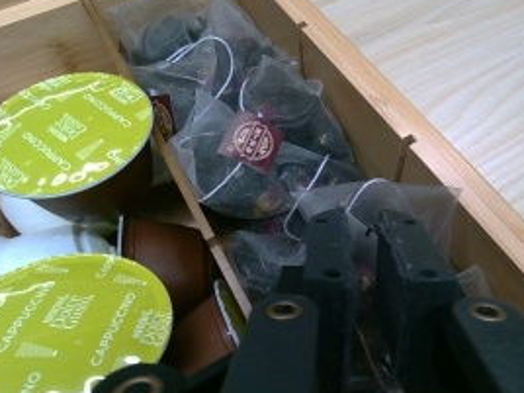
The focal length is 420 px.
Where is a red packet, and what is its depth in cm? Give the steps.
Pixel: (253, 139)
Edges: (228, 130), (276, 152)
Apparent span = sqrt((276 - 228)^2 + (152 - 130)^2) = 53 px
Actual span: about 1.9 cm
Distance = focal length * actual span / apparent span = 420 * 1.9 / 53 = 15.1 cm
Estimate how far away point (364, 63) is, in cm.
15.5
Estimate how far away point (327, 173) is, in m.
0.164
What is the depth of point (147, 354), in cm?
10.2
